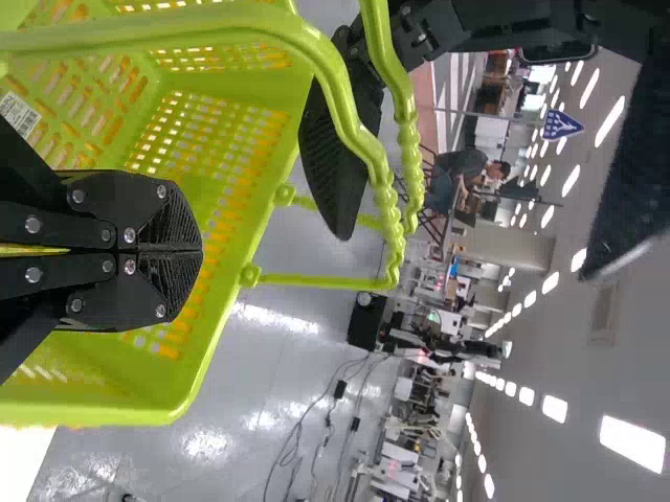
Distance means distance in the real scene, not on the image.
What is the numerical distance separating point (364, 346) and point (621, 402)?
96.24 inches

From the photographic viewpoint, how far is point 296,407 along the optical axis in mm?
3334

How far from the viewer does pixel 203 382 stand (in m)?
2.027

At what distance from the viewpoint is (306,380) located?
134.58 inches

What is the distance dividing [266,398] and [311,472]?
1744mm

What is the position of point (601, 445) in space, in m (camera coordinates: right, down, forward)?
(2.531, 1.908, 3.951)

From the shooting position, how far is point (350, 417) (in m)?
5.264

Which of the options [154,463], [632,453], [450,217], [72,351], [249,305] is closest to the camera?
[72,351]

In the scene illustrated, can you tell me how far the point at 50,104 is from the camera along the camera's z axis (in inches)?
13.60

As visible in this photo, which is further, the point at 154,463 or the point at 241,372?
the point at 241,372

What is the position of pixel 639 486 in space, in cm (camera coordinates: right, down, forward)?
(232.6, 186.0, 318.6)

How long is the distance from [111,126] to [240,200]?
0.152 metres

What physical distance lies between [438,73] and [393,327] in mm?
3625

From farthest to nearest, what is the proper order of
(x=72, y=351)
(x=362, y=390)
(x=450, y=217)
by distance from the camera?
(x=362, y=390), (x=450, y=217), (x=72, y=351)

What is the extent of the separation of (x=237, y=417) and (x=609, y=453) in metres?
3.462

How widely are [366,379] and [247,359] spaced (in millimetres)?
3663

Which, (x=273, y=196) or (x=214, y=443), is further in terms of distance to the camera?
(x=214, y=443)

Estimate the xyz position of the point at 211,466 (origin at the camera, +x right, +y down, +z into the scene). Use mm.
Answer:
(-714, 1226, 2289)

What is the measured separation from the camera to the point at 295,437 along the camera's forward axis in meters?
3.458

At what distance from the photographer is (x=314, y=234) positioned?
2929mm

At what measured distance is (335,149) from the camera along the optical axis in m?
0.188

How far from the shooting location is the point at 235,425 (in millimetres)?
2442

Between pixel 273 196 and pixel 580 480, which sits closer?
pixel 273 196
